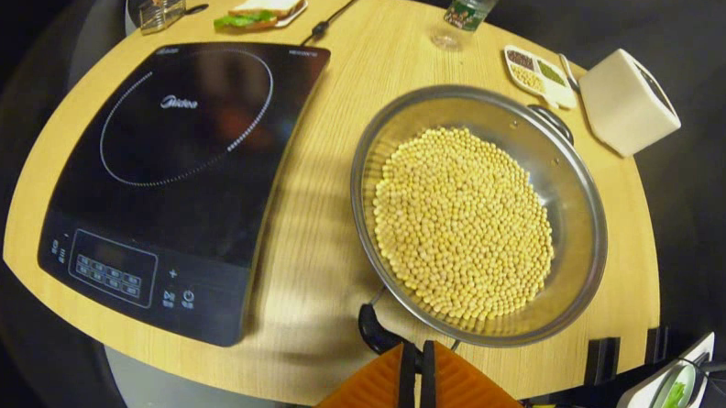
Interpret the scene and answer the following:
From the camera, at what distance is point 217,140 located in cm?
21.5

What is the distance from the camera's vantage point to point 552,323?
18.3 cm

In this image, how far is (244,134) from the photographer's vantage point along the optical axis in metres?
0.221

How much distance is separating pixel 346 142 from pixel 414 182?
8.7cm

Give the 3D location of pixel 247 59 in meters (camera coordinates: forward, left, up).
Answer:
(0.255, 0.129, 0.172)

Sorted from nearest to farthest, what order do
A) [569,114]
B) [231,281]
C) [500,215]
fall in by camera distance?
[231,281]
[500,215]
[569,114]

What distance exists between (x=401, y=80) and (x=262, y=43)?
183mm

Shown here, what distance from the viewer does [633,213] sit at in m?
0.340

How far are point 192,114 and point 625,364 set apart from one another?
64.0 cm

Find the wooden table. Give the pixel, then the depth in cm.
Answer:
(305, 257), 23.2 cm

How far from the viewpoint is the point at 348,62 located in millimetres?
337

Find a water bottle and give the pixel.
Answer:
[473, 2]

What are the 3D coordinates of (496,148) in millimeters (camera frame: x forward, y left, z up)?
(283, -141, 70)

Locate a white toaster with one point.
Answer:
[629, 103]

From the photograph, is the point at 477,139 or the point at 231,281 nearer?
the point at 231,281

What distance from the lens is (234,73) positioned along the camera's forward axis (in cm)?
24.4

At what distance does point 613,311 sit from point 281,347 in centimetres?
41.8

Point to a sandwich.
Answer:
(262, 10)

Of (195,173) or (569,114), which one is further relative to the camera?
(569,114)

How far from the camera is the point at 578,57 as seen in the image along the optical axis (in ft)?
1.701

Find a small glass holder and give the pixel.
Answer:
(160, 7)

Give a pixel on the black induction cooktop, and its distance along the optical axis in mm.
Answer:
(185, 163), 203 mm

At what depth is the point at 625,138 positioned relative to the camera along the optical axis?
340 millimetres
